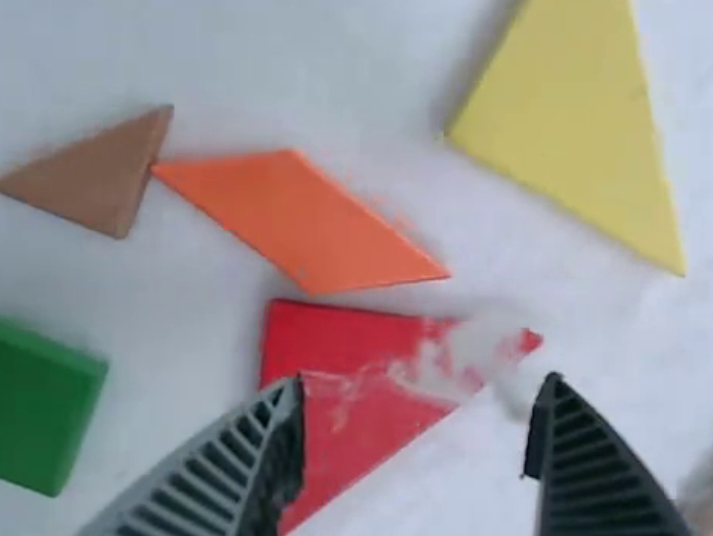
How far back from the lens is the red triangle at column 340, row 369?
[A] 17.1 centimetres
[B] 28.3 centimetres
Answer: [A] 17.1 centimetres
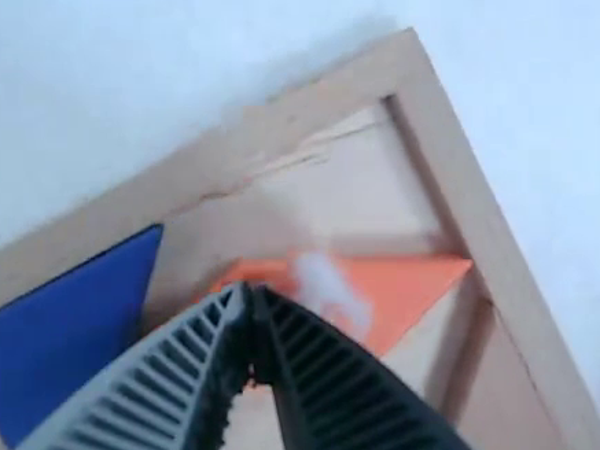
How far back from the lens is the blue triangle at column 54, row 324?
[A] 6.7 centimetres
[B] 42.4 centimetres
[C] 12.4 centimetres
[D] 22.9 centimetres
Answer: [C] 12.4 centimetres
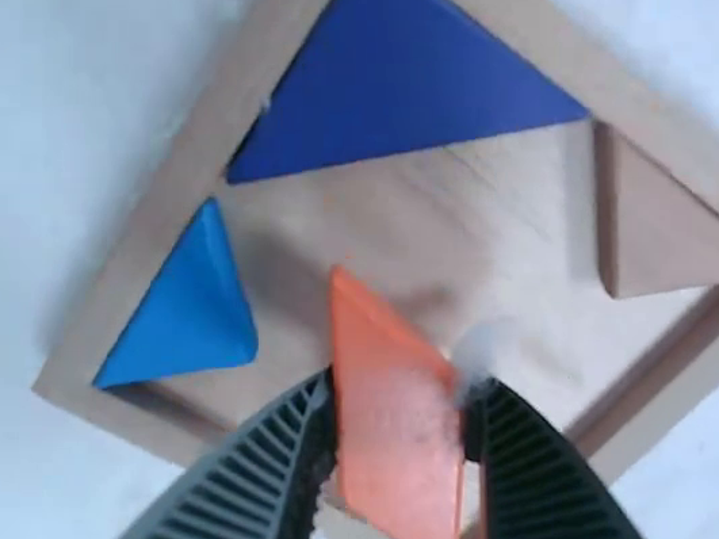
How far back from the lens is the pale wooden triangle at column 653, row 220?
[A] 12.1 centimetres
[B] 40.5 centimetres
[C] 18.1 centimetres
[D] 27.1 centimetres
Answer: [A] 12.1 centimetres
